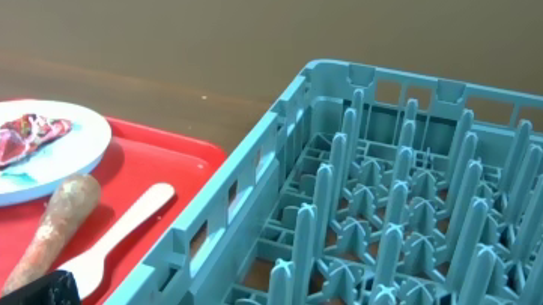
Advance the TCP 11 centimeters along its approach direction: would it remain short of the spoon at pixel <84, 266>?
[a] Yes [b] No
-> a
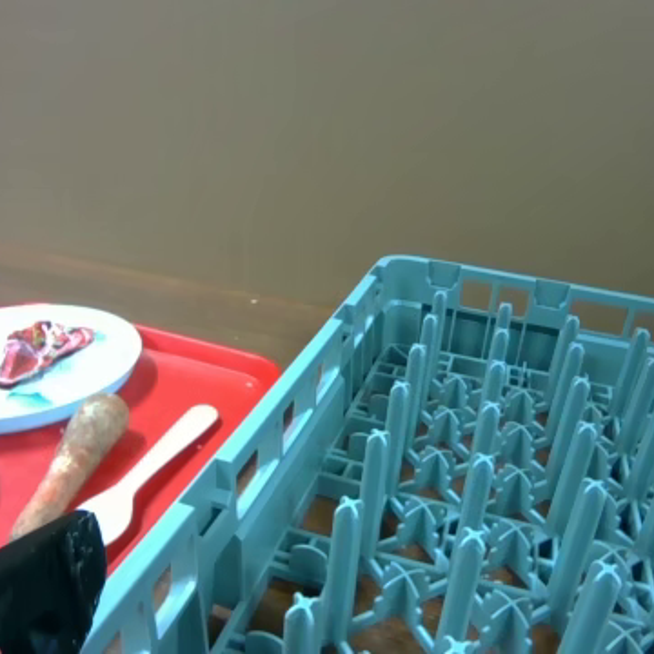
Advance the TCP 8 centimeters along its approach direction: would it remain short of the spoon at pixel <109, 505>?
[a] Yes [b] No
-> a
